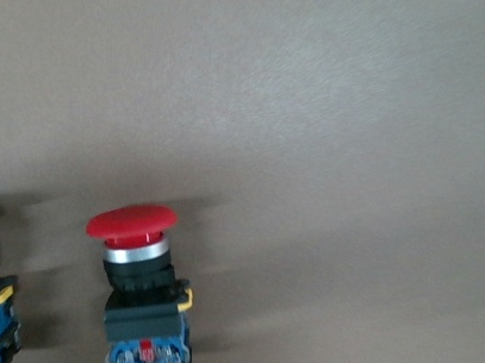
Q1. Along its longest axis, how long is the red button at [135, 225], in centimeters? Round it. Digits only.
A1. 4

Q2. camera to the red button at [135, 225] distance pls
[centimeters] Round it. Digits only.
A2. 19

